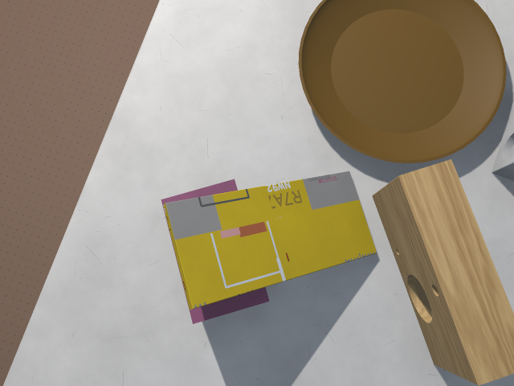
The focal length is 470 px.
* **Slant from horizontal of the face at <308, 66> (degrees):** 29
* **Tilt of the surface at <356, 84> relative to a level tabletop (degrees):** 0
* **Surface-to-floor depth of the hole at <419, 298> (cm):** 0.8
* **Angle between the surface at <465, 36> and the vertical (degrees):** 67
